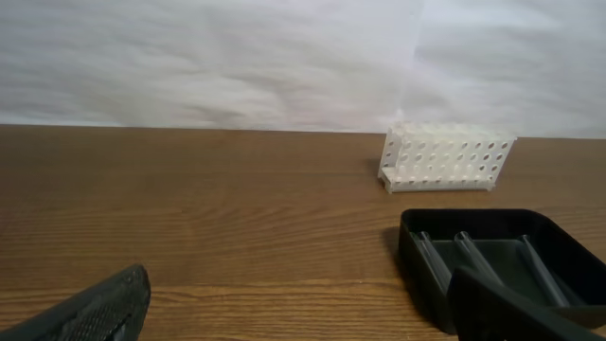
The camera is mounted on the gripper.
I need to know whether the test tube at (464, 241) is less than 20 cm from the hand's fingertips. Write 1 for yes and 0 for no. 0
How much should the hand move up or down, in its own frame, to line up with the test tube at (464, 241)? 15.9 cm down
